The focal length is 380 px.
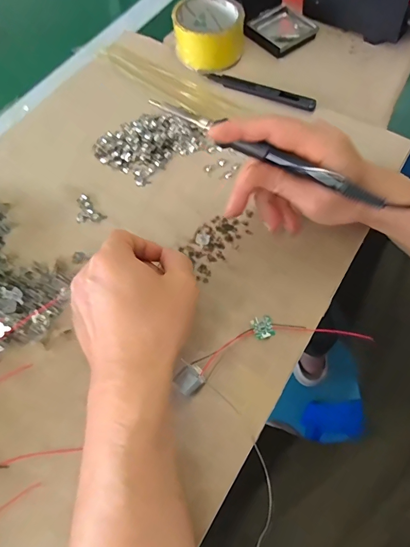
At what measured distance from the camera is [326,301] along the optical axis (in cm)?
34.3

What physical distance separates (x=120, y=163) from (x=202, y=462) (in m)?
0.311

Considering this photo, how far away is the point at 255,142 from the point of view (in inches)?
11.49

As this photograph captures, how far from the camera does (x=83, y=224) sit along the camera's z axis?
15.51 inches

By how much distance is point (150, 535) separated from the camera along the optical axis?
0.729 ft

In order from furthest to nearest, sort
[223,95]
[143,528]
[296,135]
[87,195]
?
[223,95], [87,195], [296,135], [143,528]

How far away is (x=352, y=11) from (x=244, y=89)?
181 millimetres

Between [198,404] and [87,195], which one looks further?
[87,195]

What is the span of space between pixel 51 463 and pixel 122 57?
476 millimetres

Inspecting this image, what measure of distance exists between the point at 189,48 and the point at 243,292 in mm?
320

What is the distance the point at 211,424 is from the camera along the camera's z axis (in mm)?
306

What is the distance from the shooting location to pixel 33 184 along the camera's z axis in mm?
414

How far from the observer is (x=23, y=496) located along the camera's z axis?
0.293 metres

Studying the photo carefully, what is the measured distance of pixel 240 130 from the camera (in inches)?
11.25

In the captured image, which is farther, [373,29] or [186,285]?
[373,29]

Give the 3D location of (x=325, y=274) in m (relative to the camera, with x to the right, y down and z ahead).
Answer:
(0.114, 0.001, 0.354)

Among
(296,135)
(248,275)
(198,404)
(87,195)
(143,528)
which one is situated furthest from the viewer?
(87,195)

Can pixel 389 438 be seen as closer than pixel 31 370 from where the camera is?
No

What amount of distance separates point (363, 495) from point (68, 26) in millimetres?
1325

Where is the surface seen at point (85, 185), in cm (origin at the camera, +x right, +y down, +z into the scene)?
(-12.6, -9.3, 41.5)

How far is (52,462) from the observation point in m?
0.304

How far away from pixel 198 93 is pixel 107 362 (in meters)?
0.356

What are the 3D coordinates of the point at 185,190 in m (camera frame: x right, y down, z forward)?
(-0.020, -0.088, 0.408)
